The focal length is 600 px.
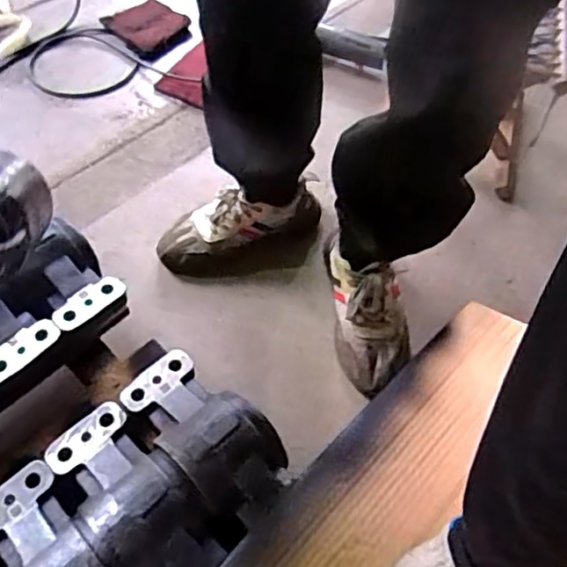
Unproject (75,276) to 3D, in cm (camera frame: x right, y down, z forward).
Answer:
(-23.6, -0.9, 66.8)

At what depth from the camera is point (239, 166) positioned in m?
0.766

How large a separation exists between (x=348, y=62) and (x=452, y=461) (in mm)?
819

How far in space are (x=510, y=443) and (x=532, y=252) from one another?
0.723 metres

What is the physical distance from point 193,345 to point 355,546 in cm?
37.9

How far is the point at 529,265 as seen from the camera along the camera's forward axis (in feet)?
3.290

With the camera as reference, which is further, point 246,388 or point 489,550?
point 246,388

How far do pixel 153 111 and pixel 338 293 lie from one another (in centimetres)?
51.3

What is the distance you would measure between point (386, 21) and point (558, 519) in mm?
1221

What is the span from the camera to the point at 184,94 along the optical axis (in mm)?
1080

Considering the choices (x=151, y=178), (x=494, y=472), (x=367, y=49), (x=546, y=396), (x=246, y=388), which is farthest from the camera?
(x=367, y=49)

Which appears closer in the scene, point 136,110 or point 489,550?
point 489,550

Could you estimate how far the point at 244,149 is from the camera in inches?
29.06

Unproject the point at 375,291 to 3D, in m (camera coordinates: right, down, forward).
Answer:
(0.120, 0.008, 0.813)

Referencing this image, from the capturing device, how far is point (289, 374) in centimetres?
85.8

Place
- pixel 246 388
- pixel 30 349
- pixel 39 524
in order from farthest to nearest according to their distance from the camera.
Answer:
pixel 246 388
pixel 30 349
pixel 39 524

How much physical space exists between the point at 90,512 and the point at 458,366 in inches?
15.09

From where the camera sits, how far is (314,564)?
52.8 cm

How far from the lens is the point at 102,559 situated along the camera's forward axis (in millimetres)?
519

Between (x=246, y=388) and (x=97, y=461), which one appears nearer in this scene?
(x=97, y=461)

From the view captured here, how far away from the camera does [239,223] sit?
879mm

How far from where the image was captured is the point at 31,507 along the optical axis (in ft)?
1.834

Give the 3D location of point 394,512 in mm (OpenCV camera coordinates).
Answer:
(93, 194, 548)
